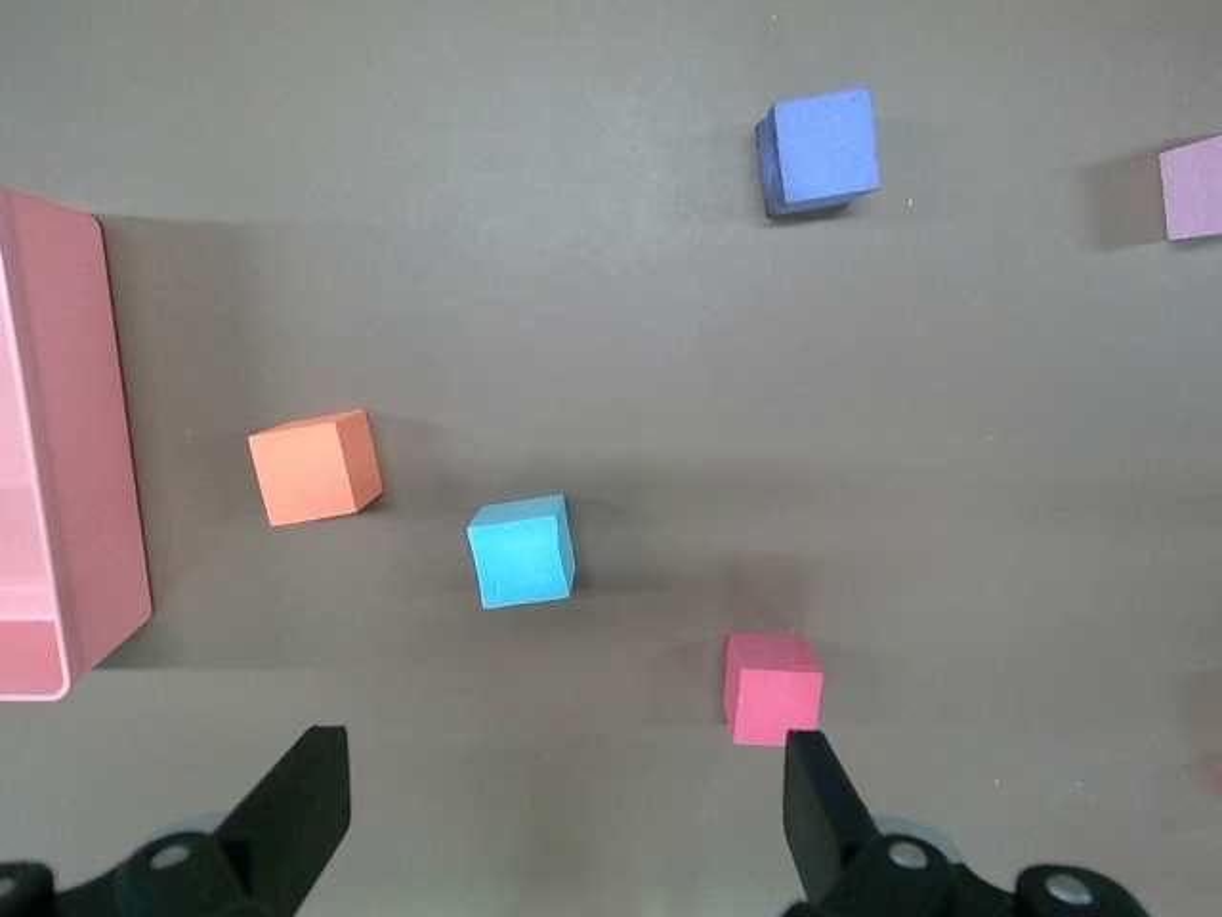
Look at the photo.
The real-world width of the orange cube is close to 7.8cm.
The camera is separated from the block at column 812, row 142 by 44.4cm.
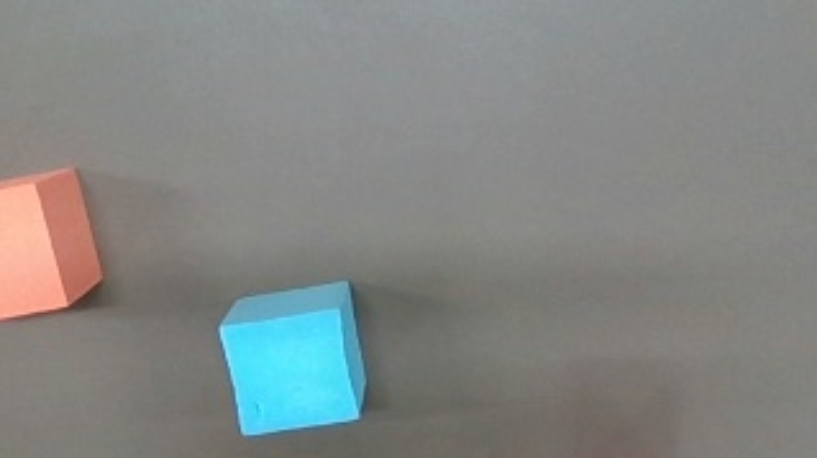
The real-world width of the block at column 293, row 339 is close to 6.6cm.
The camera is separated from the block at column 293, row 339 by 48.3cm.
